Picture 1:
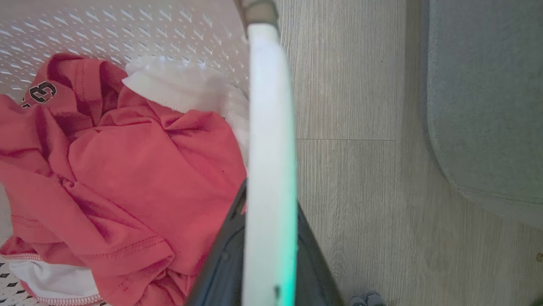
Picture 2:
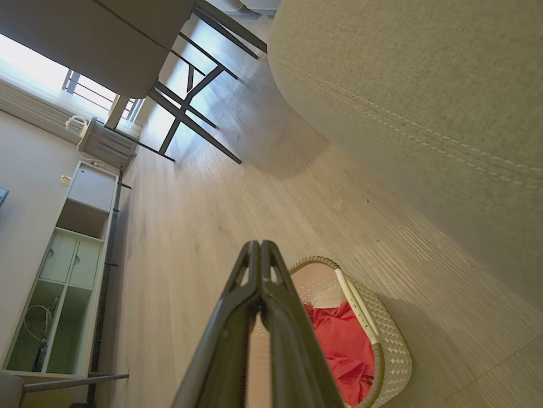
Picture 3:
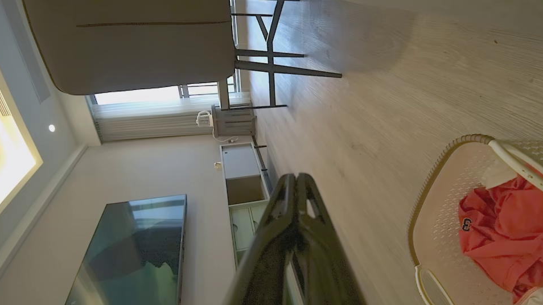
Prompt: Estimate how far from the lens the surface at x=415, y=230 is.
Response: Estimated at 478 millimetres.

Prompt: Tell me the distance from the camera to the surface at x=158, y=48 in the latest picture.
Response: The camera is 848 millimetres from the surface at x=158, y=48 in the latest picture.

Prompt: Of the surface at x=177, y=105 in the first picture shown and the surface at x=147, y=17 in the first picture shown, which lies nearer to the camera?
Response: The surface at x=147, y=17 in the first picture shown is closest.

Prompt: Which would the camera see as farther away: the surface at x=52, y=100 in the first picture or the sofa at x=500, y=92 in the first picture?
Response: The surface at x=52, y=100 in the first picture.

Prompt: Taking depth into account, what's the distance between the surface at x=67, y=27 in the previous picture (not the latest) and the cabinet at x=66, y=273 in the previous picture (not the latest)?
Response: Straight line: 1422 millimetres.

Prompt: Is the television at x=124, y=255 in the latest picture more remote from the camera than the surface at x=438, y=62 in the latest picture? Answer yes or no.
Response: Yes.

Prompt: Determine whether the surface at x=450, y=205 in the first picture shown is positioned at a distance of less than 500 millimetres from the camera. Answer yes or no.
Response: Yes.

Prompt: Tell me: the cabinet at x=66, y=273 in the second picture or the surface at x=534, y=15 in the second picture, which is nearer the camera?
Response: The surface at x=534, y=15 in the second picture, it seems.

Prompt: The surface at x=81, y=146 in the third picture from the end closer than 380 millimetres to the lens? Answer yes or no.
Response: Yes.

